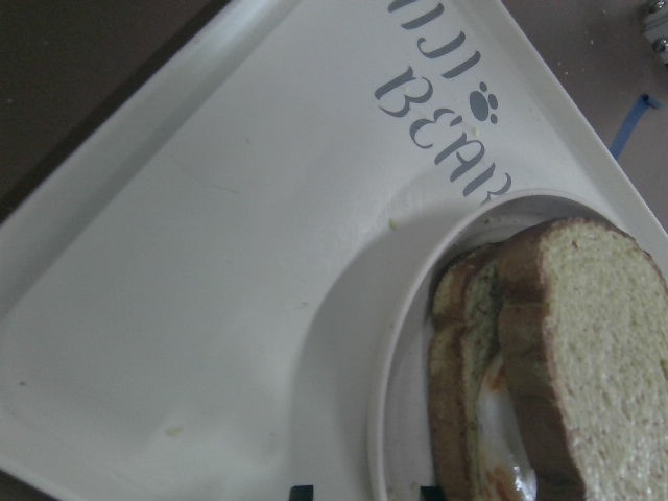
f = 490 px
Which is the closer of the two, point 592,55 or point 281,75?
1) point 592,55
2) point 281,75
2) point 281,75
Is distance camera to point 614,96 smaller than 30 in?
1) Yes
2) No
1) Yes
What's the range from the camera to point 321,439?
1) 4 in
2) 2 in
3) 7 in
4) 1 in
3) 7 in
What's the depth to point 306,127?
1) 4 in
2) 8 in
3) 2 in
4) 17 in
2) 8 in
